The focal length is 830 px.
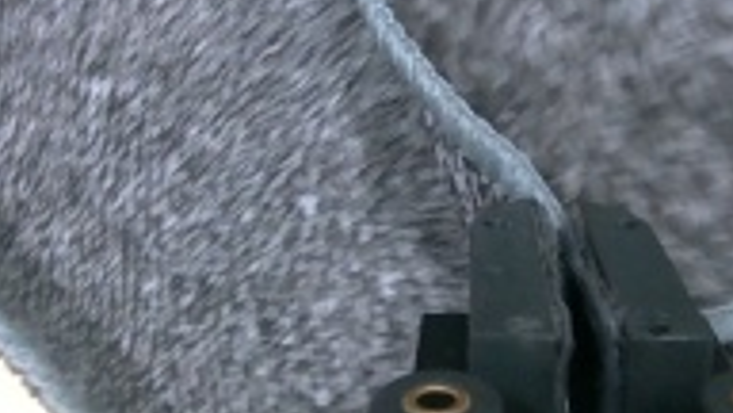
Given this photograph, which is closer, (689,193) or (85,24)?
(689,193)

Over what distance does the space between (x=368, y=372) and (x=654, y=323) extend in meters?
0.043

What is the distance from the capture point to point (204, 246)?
0.119 meters

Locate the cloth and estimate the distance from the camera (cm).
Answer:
[246, 101], 13.1 cm

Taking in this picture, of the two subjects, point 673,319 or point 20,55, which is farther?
point 20,55

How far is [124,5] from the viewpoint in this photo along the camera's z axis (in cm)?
14.3

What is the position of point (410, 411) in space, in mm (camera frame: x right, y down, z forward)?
(4, 17, 71)

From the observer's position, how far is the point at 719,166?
0.343 ft

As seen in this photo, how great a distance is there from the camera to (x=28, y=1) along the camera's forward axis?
14.7cm

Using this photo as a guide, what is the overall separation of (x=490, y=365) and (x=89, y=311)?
64 mm

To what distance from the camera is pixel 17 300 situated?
122 millimetres

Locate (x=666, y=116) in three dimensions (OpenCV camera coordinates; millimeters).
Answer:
(41, -12, 109)

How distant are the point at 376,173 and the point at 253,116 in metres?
0.022

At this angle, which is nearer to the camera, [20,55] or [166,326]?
[166,326]

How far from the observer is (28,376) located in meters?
0.118

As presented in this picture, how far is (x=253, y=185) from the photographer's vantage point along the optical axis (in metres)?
0.123

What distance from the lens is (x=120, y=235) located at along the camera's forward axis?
0.401ft

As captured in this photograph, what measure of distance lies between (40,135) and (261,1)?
0.040 metres
